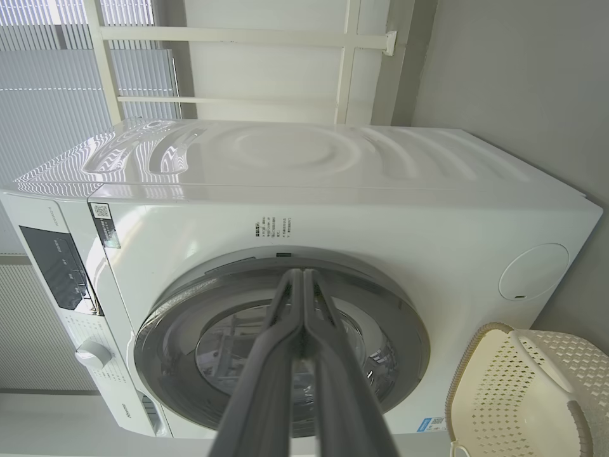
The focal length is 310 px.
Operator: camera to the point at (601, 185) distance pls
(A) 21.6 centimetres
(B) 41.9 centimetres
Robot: (B) 41.9 centimetres
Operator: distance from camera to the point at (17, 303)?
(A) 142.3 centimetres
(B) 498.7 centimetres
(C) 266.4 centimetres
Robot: (A) 142.3 centimetres
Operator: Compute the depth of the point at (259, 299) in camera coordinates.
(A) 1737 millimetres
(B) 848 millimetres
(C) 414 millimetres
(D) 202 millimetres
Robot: (C) 414 millimetres
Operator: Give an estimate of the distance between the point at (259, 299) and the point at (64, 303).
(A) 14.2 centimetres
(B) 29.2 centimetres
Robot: (B) 29.2 centimetres
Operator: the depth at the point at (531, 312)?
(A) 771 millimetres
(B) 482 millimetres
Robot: (B) 482 millimetres
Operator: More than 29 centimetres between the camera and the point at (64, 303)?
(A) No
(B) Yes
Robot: (B) Yes
